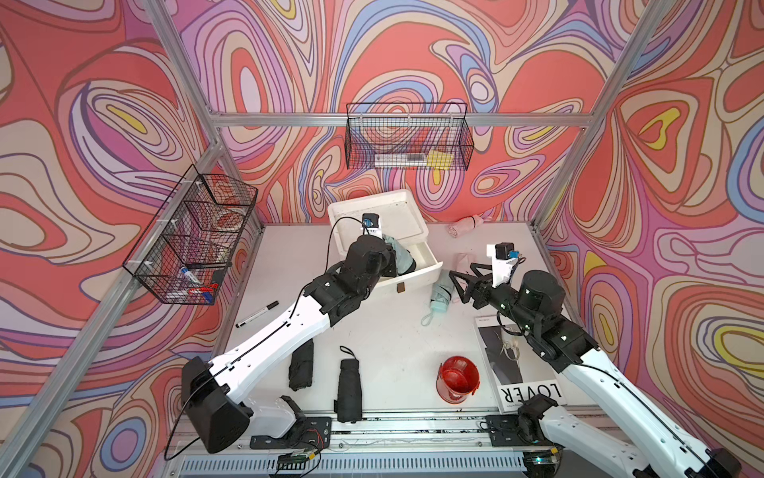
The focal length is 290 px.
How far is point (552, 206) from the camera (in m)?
1.163
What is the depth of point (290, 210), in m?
1.213
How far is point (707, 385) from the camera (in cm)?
60.9
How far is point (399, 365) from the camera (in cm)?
86.4
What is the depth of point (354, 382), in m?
0.818
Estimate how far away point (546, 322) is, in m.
0.532
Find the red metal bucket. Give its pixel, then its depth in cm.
(458, 377), 82.4 cm
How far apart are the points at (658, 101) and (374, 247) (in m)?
0.798
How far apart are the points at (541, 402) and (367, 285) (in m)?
0.501
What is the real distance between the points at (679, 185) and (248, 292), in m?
1.262
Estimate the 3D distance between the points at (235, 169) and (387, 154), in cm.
54.4
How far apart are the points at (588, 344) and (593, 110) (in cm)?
76.9
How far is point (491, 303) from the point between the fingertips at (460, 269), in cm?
11.7
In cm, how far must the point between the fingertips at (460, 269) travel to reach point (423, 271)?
13.0
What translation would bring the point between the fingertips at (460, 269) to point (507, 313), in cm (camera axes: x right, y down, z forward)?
7.2, 8.5, -10.1
